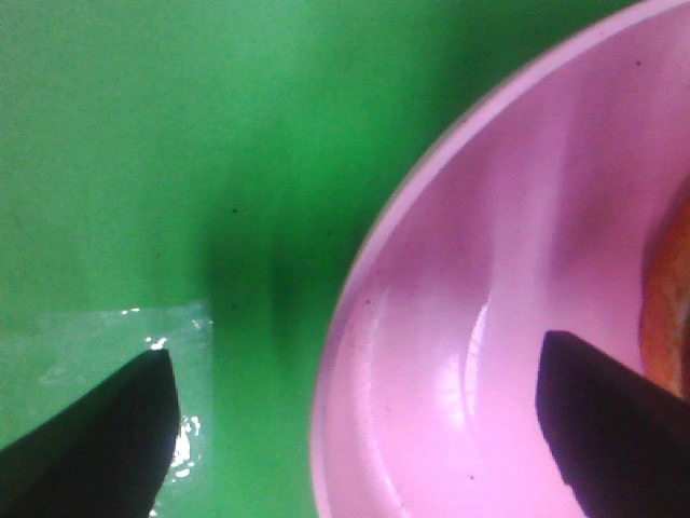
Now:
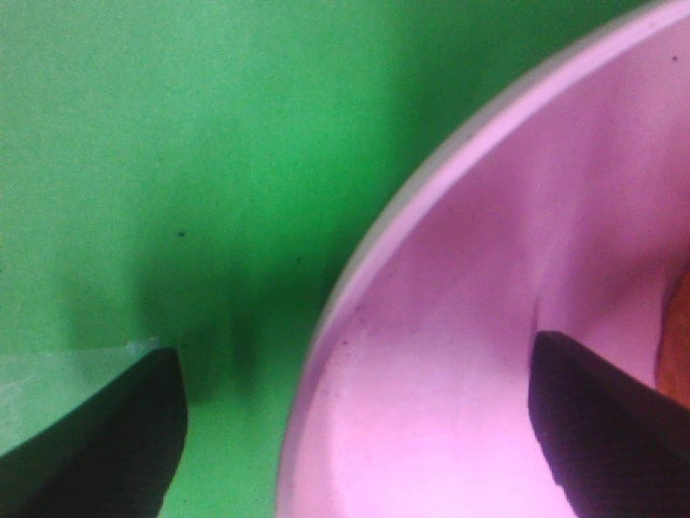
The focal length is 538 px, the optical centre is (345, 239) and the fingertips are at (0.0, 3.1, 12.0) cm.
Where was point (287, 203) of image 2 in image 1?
[321, 185]
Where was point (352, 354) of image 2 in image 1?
[374, 312]
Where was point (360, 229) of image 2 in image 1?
[377, 206]
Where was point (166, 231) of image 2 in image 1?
[222, 208]
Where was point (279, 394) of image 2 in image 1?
[311, 349]
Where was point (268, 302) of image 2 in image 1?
[304, 269]
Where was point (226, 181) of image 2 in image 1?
[272, 167]
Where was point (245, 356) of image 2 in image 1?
[283, 316]
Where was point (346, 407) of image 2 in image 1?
[369, 360]
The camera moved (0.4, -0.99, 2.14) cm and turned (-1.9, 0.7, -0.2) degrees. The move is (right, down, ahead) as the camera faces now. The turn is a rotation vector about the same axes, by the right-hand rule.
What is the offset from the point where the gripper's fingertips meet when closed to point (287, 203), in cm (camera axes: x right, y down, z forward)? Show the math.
Match in image 1: (321, 185)
Lens distortion: small
With the camera's turn undone = (321, 185) rotated by (1.9, -0.7, 0.2) degrees = (315, 167)
Disparity in y = 167 - 203 = -36 px
Pixels from centre = 167 - 239 = -72 px
Depth = (focal length * move down - pixels from centre * move ahead) / disparity = (538 * (-0.99) - (-72) * 2.14) / (-36) = (-532.62 - (-154.08)) / (-36) = -378.54 / (-36) = 10.5 cm
Right of the camera = (x - centre x) * depth / focal length = (287 - 345) * 10.5 / 538 = -1.1 cm
Down from the camera = (y - centre y) * depth / focal length = (203 - 239) * 10.5 / 538 = -0.7 cm
From the fingertips = (right, down, depth) - fingertips = (-1.1, -0.7, 10.5) - (0.0, 3.1, 12.0) = (-1.1, -3.8, -1.5) cm
Would the fingertips close on that exact spot? no
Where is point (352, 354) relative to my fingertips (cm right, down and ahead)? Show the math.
Match in image 1: (374, 312)
Lens distortion: small
With the camera's turn undone = (374, 312) rotated by (1.9, -0.7, 0.2) degrees = (367, 294)
Disparity in y = 294 - 354 = -60 px
Pixels from centre = 294 - 239 = 55 px
Depth = (focal length * move down - pixels from centre * move ahead) / disparity = (538 * (-0.99) - 55 * 2.14) / (-60) = (-532.62 - 117.7) / (-60) = -650.32 / (-60) = 10.8 cm
Right of the camera = (x - centre x) * depth / focal length = (352 - 345) * 10.8 / 538 = 0.1 cm
Down from the camera = (y - centre y) * depth / focal length = (354 - 239) * 10.8 / 538 = 2.3 cm
From the fingertips = (right, down, depth) - fingertips = (0.1, 2.3, 10.8) - (0.0, 3.1, 12.0) = (0.1, -0.8, -1.2) cm
Would the fingertips close on that exact spot? maybe
